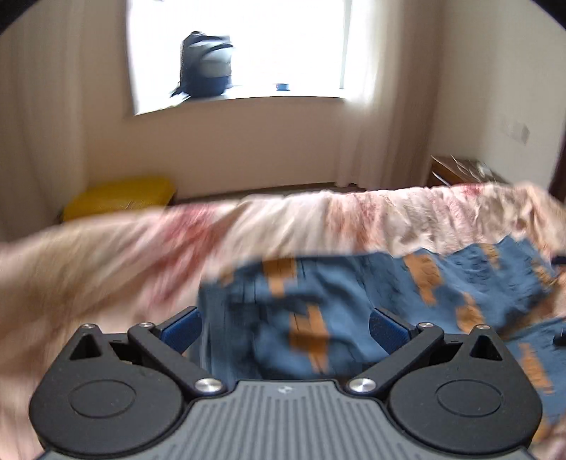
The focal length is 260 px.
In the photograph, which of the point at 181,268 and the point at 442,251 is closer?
the point at 181,268

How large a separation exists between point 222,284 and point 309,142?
1461mm

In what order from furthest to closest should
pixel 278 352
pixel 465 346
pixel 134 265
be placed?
1. pixel 134 265
2. pixel 278 352
3. pixel 465 346

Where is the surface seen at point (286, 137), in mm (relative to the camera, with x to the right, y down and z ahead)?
(-8, -657, 1510)

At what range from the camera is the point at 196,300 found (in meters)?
0.283

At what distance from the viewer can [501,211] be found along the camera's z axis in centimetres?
46.8

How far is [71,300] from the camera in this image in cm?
26.1

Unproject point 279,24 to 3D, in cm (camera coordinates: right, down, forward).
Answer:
(-5.1, -140.7, 123.9)

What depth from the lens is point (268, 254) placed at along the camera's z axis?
346 millimetres

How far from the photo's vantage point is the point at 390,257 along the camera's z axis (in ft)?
1.119

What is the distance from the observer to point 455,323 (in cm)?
26.5

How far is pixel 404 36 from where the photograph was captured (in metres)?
1.038

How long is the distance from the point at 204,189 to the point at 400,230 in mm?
1426

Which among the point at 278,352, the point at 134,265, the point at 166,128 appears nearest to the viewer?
the point at 278,352

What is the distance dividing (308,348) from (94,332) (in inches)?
7.88

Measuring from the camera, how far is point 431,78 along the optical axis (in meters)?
1.213

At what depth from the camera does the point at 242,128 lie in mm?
1420

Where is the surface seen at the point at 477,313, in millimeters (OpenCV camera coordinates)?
(244, 88, 268)

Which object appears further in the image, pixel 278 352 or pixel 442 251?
pixel 442 251

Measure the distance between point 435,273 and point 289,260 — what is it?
200 millimetres

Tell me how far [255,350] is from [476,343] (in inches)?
8.24

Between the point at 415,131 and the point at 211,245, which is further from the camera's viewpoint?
the point at 415,131

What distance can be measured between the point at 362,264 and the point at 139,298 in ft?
0.925
